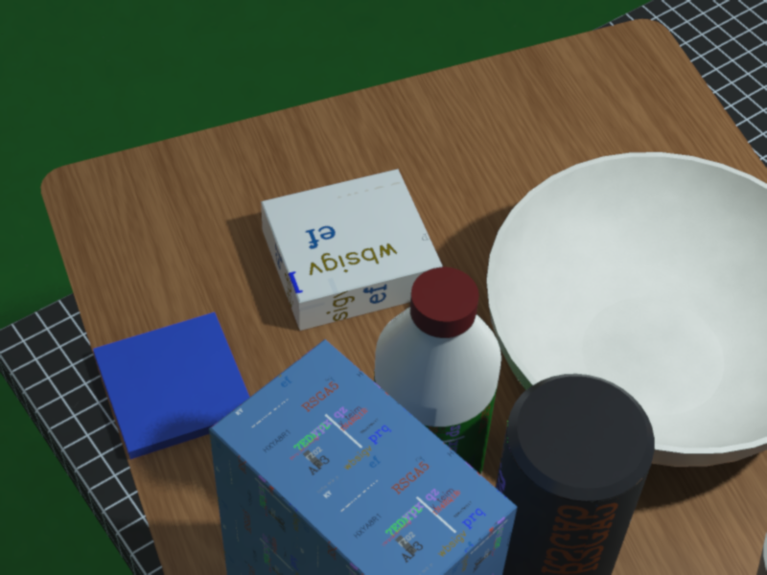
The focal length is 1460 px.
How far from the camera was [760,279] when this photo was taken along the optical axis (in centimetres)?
83.0

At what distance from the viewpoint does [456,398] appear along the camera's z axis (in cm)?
66.6

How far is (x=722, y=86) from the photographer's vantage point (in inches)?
37.44

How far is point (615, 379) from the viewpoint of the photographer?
807 mm

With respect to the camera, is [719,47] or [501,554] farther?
[719,47]

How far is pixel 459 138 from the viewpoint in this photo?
91.6 centimetres

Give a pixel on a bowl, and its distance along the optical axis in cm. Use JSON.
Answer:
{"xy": [644, 294], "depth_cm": 84.2}

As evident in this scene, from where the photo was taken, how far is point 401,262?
0.82m

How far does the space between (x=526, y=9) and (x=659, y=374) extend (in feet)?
5.07

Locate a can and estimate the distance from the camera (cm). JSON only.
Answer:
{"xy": [572, 474], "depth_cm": 63.5}

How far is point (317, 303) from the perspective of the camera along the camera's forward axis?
0.81 metres

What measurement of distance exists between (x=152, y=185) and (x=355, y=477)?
0.36m

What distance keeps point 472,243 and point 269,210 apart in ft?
0.40

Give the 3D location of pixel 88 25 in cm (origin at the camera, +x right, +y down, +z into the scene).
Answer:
(-44.8, -39.9, 222.3)

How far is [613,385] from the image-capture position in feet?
2.18

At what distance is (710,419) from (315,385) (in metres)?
0.28

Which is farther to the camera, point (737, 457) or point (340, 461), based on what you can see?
point (737, 457)

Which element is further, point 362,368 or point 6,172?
point 6,172

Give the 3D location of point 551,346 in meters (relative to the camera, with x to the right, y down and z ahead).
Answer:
(0.094, 0.033, 0.814)
